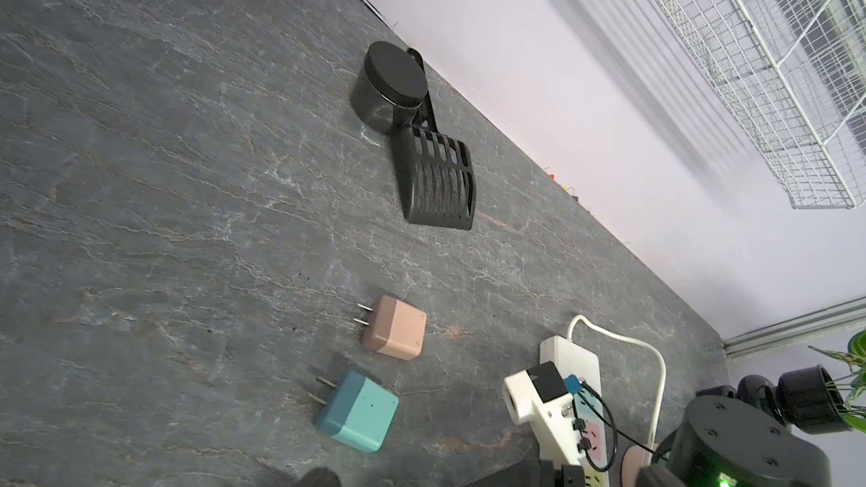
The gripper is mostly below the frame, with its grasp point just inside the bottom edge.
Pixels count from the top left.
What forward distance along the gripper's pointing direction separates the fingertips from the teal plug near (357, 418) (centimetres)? 11.8 centimetres.
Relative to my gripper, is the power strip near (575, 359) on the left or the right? Right.
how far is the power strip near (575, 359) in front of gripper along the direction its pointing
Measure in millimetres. 267 millimetres.
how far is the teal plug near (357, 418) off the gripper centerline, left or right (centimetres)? 8.7 centimetres to the left.
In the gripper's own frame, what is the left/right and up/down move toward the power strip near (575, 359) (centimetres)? 11.1 centimetres to the right; 16.7 centimetres down.
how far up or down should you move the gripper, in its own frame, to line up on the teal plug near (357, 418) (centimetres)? 10.0 centimetres down.
